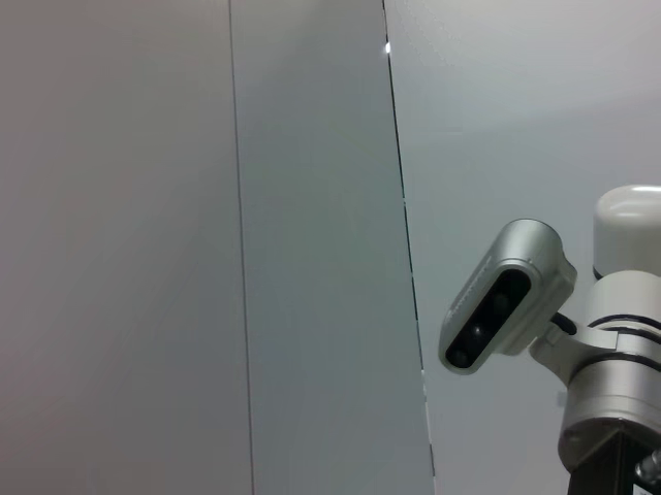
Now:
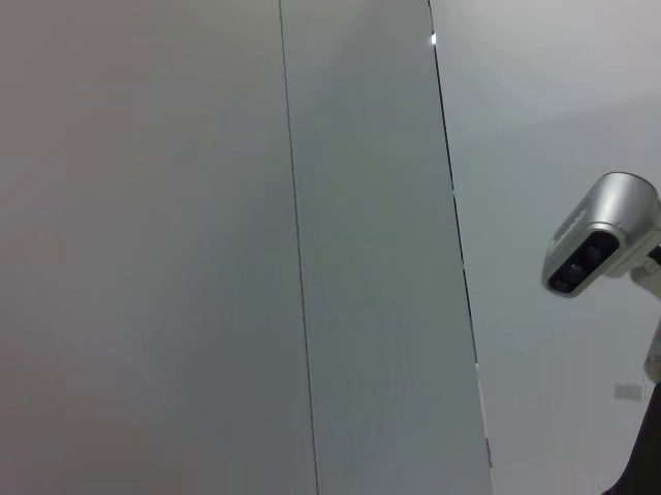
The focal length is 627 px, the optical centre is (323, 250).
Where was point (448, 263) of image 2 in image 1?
[398, 272]
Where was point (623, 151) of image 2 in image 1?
[569, 164]
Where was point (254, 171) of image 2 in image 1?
[198, 174]
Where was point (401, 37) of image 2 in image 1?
[354, 44]
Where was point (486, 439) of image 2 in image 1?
[432, 450]
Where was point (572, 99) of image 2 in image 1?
[521, 112]
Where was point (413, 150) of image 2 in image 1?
[364, 157]
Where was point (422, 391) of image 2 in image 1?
[369, 401]
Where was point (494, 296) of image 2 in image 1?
[442, 306]
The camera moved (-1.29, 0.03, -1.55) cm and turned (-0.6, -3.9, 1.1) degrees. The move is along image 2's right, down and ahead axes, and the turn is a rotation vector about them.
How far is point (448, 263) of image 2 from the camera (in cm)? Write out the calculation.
Match in image 1: (398, 272)
Lens distortion: small
Corrected for the turn = (398, 272) rotated by (0.6, 3.9, -1.1) degrees = (442, 264)
Shift in x = 442 - 448 = -6 px, too small to triangulate
Depth ≈ 94.2 cm
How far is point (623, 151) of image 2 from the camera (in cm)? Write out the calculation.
Match in image 1: (569, 164)
Lens distortion: small
Corrected for the turn = (569, 164) rotated by (0.6, 3.9, -1.1) degrees = (618, 149)
Shift in x = 618 - 623 = -5 px, too small to triangulate
Depth ≈ 83.1 cm
